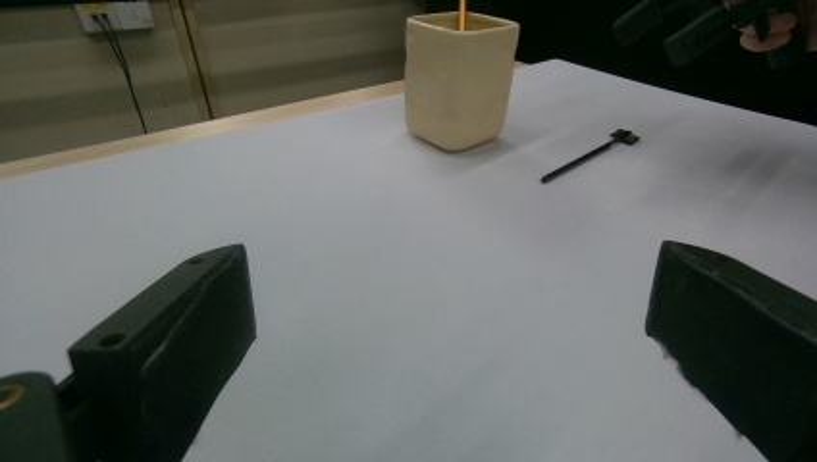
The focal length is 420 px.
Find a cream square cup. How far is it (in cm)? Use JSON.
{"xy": [461, 62], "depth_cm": 35.0}
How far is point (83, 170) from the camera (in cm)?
36.1
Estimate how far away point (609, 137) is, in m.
0.447
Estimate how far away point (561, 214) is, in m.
0.326
